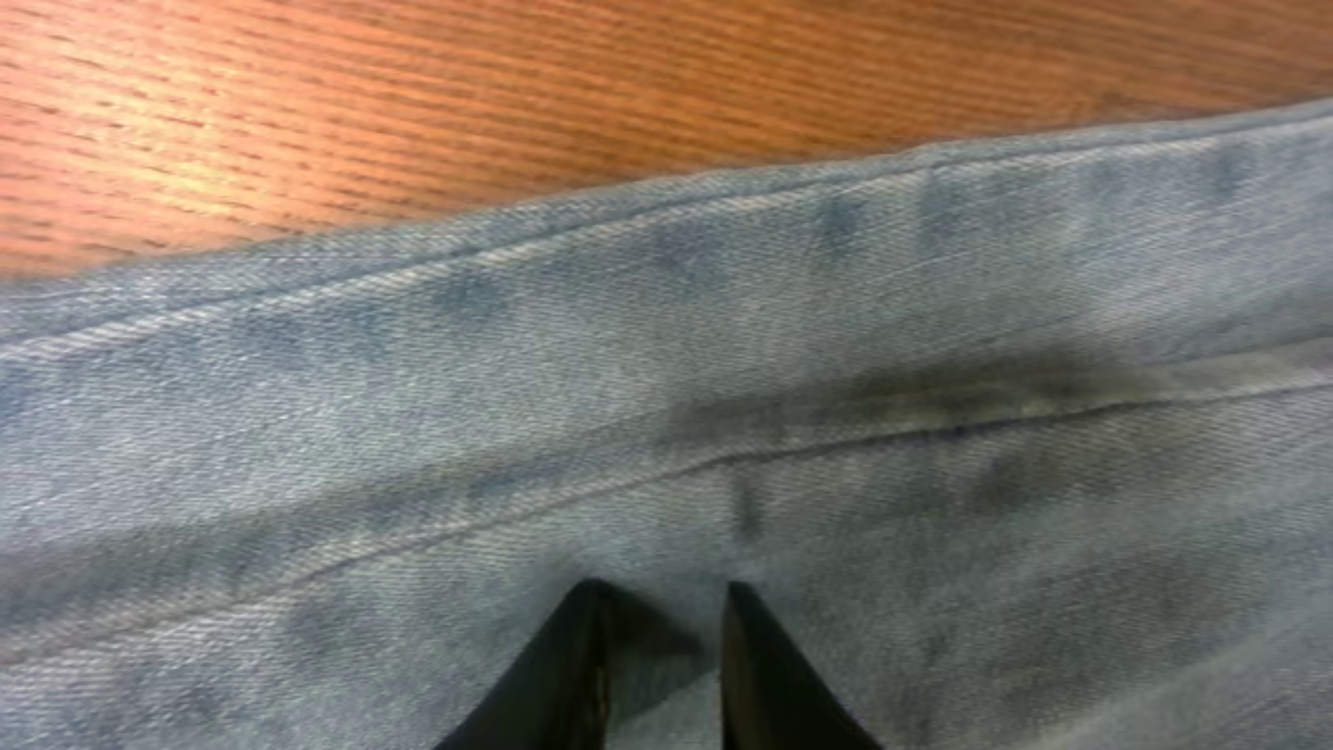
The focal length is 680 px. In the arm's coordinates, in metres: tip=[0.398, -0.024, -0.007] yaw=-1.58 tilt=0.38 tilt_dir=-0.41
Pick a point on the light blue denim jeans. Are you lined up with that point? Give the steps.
Light blue denim jeans: at (913, 386)
Spot straight below the gripper: (656, 601)
Gap right in the picture ≈ 0.040 m
Gap up in the picture ≈ 0.031 m
Picture right, in the arm's axes = (cos(yaw), sin(yaw)) = (cos(-1.58), sin(-1.58)) = (-0.009, -1.000)
Picture up, in the arm's axes = (-sin(yaw), cos(yaw)) = (1.000, -0.009)
Move = gap right × picture right + gap up × picture up = 0.040 × (-0.009, -1.000) + 0.031 × (1.000, -0.009) = (0.031, -0.040) m
Target = tip + move = (0.398, -0.024) + (0.031, -0.040) = (0.429, -0.064) m
Distance to move = √(0.031² + (-0.040)²) = 0.051 m
Lined up (within 0.02 m)? 0.051 ≥ 0.02, so no
